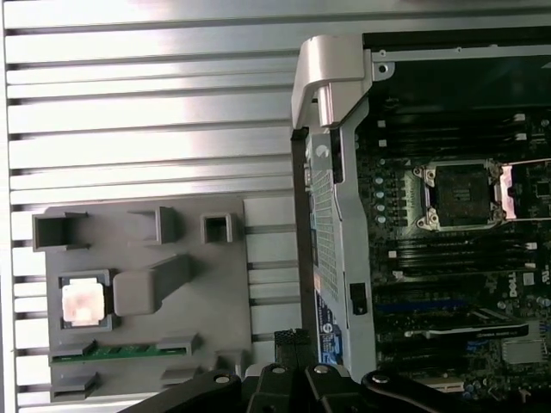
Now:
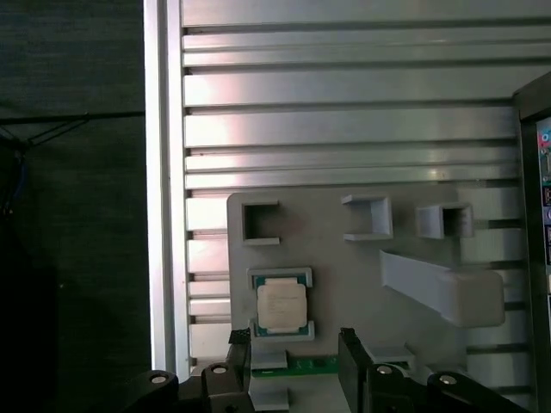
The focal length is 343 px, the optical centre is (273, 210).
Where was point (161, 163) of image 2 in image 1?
out of view
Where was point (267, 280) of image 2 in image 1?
[71, 281]
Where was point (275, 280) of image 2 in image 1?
[78, 280]
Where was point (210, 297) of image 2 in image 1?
[32, 296]
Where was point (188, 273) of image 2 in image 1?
[13, 276]
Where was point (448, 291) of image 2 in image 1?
[114, 288]
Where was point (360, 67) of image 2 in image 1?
[160, 95]
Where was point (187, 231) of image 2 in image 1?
[12, 240]
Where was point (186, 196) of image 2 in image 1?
[12, 210]
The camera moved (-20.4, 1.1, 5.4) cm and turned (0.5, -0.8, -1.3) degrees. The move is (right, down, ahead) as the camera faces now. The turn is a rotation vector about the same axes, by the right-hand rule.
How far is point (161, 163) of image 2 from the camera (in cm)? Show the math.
In image 1: out of view, so can't triangulate
Estimated depth ≈ 32.7 cm
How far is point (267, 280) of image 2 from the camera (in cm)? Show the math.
In image 1: (71, 281)
Lens distortion: small
Without the rotation = (71, 281) rotated by (-0.5, 0.8, 1.3) degrees = (75, 279)
Parallax in x = 75 − 267 = -192 px
Pixels from centre = 75 − 273 = -198 px
Depth = (focal length × move right − pixels from centre × move ahead) / parallax = (343 × (-20.4) − (-198) × 5.4) / (-192) = (-6997.2 − (-1069.2)) / (-192) = -5928 / (-192) = 30.9 cm
